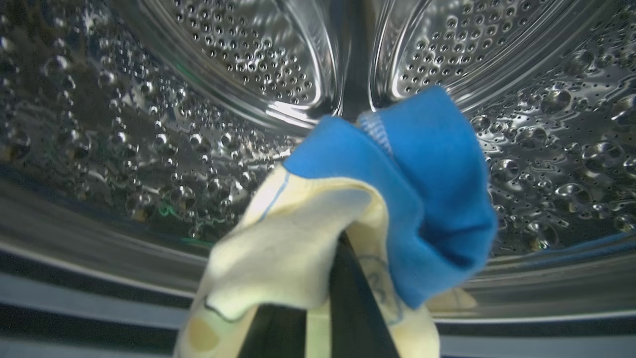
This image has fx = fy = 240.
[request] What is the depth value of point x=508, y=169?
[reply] ~9.4 inches
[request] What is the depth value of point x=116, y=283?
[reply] ~5.3 inches
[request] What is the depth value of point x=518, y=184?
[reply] ~8.9 inches
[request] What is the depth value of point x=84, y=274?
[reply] ~4.9 inches
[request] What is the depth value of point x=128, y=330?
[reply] ~5.1 inches
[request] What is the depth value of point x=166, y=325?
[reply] ~5.6 inches
